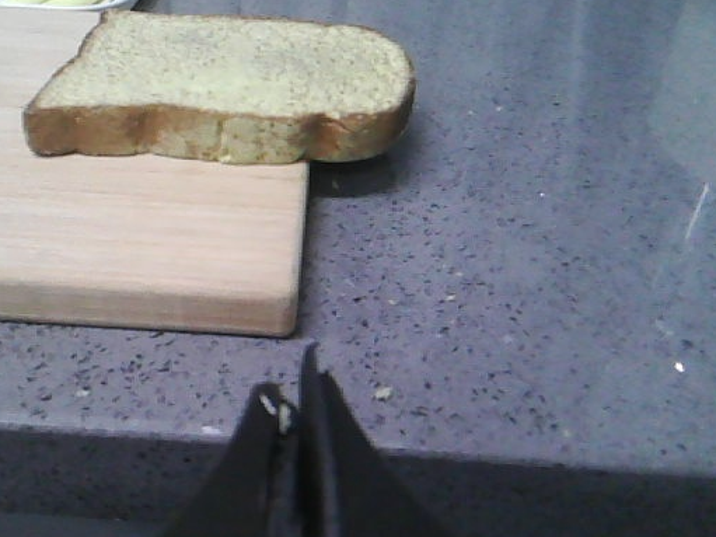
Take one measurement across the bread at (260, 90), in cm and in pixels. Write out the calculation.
Real size ≈ 14.0 cm
Edges: (48, 81), (412, 97)
Size in the image = √((412 − 48)² + (97 − 81)²) = 364 px
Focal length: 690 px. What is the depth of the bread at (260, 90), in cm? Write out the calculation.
Depth = focal length × real size ÷ size in the image = 690 × 14.0 ÷ 364 = 26.5 cm
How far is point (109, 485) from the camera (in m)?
0.181
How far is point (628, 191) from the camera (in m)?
0.275
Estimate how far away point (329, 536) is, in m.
0.071
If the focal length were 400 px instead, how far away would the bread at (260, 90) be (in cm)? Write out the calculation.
Depth = focal length × real size ÷ size in the image = 400 × 14.0 ÷ 364 = 15.4 cm
